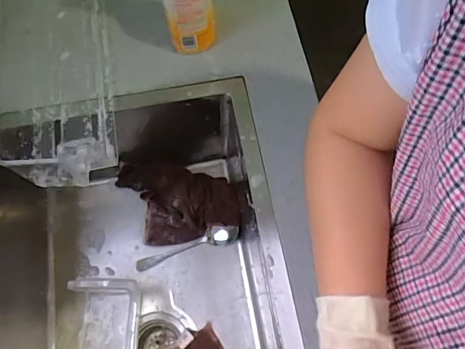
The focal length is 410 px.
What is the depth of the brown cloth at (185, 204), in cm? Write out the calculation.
Edge pixels: (115, 185), (233, 185)
Actual size parallel to the image plane: about 20.7 cm
Size in pixels = 233 - 115 = 118 px
Depth = focal length * actual size / size in pixels = 410 * 20.7 / 118 = 71.9 cm
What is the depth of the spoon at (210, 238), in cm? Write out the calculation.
Edge pixels: (135, 263), (239, 230)
Actual size parallel to the image plane: about 18.5 cm
Size in pixels = sqrt((239 - 135)^2 + (263 - 230)^2) = 109 px
Depth = focal length * actual size / size in pixels = 410 * 18.5 / 109 = 69.6 cm
